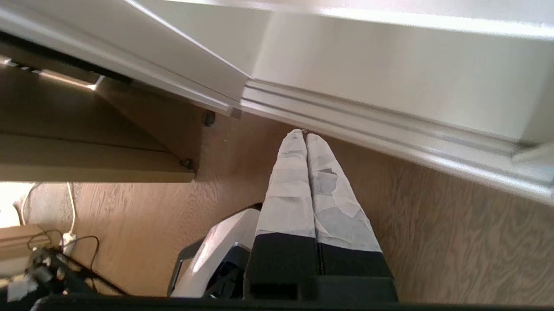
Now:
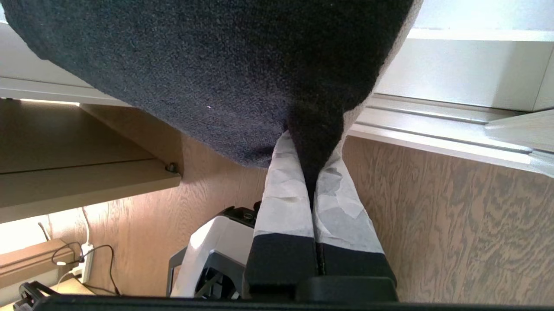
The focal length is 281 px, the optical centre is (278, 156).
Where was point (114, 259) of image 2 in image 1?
[98, 252]
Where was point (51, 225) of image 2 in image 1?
[30, 209]
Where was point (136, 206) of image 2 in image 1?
[137, 199]
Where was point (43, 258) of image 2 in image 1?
[17, 242]
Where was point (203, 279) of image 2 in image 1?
[216, 275]
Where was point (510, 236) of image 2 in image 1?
[523, 265]
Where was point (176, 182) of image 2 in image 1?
[188, 178]
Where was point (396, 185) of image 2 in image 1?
[417, 204]
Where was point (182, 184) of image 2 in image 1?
[194, 181]
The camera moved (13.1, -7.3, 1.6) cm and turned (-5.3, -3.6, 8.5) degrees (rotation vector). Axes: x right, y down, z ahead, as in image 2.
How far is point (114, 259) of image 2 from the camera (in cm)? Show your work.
Match in image 1: (98, 252)
Lens distortion: small
With the camera's turn undone = (98, 252) rotated by (5.3, 3.6, -8.5) degrees = (140, 243)
Shift in x = 140 - 114 = 26 px
Pixels from centre = 140 - 278 = -138 px
Depth = (focal length × move right - pixels from centre × move ahead) / shift = (281 × 13.1 - (-138) × 1.6) / 26 = (3681.1 - (-220.8)) / 26 = 3901.9 / 26 = 150.1 cm
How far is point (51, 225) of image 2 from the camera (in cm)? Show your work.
Match in image 1: (30, 209)
Lens distortion: small
With the camera's turn undone = (30, 209) rotated by (5.3, 3.6, -8.5) degrees = (72, 213)
Shift in x = 72 - 51 = 21 px
Pixels from centre = 72 - 278 = -206 px
Depth = (focal length × move right - pixels from centre × move ahead) / shift = (281 × 13.1 - (-206) × 1.6) / 21 = (3681.1 - (-329.6)) / 21 = 4010.7 / 21 = 191.0 cm
